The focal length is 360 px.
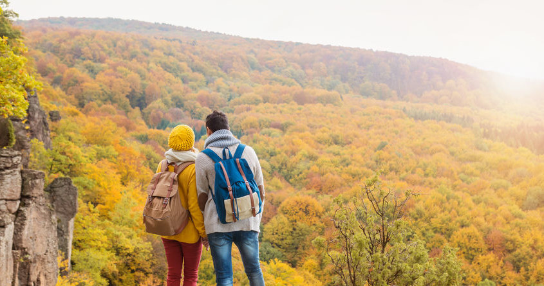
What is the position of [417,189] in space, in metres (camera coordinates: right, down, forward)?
(19.32, 6.16, 47.38)

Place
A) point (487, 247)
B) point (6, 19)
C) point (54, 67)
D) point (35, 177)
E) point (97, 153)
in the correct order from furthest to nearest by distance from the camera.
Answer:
1. point (54, 67)
2. point (487, 247)
3. point (97, 153)
4. point (6, 19)
5. point (35, 177)

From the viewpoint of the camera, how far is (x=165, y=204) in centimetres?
293

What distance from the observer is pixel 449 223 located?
1519 inches

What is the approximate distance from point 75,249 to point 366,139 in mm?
65493

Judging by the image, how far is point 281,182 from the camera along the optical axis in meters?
53.2

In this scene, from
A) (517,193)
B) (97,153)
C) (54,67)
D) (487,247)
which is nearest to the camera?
(97,153)

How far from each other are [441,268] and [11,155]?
9365 mm

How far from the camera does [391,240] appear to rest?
249 inches

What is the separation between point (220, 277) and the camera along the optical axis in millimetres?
3045

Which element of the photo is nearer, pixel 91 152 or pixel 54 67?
pixel 91 152

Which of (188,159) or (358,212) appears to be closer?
(188,159)

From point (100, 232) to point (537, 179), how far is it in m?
62.8

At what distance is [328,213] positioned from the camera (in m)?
36.5

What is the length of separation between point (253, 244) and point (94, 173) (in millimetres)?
22137

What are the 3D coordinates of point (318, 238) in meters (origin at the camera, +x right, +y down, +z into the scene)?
(0.76, 1.56, 5.82)

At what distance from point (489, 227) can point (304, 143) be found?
3649 cm

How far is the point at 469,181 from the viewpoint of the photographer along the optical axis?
57031mm

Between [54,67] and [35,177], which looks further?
[54,67]

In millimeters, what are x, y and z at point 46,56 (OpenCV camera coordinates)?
(-49531, -19050, 78188)

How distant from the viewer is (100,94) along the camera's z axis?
69000 millimetres

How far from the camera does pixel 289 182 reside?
56906 mm

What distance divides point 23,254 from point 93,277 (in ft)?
26.7
